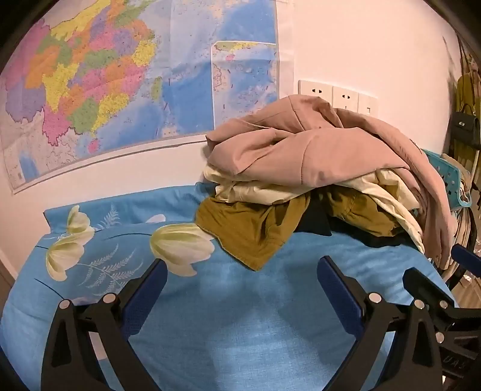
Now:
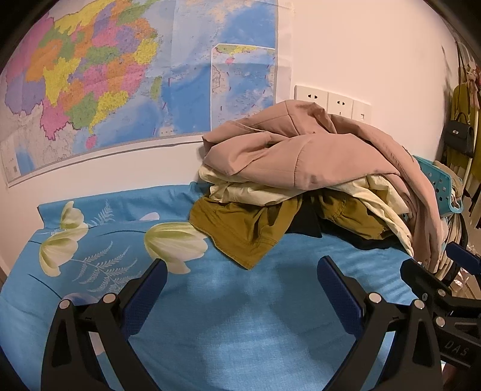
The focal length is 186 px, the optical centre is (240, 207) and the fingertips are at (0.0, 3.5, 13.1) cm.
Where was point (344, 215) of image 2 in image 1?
[353, 212]
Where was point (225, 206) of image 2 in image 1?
[231, 206]
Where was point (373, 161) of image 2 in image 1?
[382, 155]
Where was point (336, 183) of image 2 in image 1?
[345, 179]
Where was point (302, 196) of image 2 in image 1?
[310, 194]
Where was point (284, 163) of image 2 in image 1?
[290, 159]
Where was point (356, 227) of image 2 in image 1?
[366, 224]
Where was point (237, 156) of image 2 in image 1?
[242, 155]
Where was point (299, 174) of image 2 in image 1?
[306, 171]
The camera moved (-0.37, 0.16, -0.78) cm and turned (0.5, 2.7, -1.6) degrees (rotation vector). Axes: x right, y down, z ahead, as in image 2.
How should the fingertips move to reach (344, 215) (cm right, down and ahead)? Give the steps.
Match in image 1: (353, 212)
Lens distortion: too large to triangulate
Depth by eye: about 26.1 cm
Right of the camera: about 16.4 cm
Down from the camera: about 1.3 cm
Offset = (right, down, depth) - fingertips = (16.4, 1.3, 26.1) - (0.0, 3.5, 13.1) = (16.4, -2.2, 13.0) cm
Between the fingers? no
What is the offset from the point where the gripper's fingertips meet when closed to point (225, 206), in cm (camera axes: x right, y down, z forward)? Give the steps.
Match in image 1: (231, 206)
Lens distortion: small
Without the rotation = (231, 206) rotated by (-0.5, -2.7, 1.6) degrees = (222, 207)
Shift in x = 222 - 225 = -3 px, too small to triangulate
Depth by eye: about 33.9 cm
Right of the camera = (x - centre x) * depth / focal length = (225 - 240) * 33.9 / 186 = -2.7 cm
Down from the camera = (y - centre y) * depth / focal length = (206 - 207) * 33.9 / 186 = -0.2 cm
Offset = (right, down, depth) - fingertips = (-2.7, -0.2, 33.9) - (0.0, 3.5, 13.1) = (-2.7, -3.7, 20.8) cm
Between the fingers? no
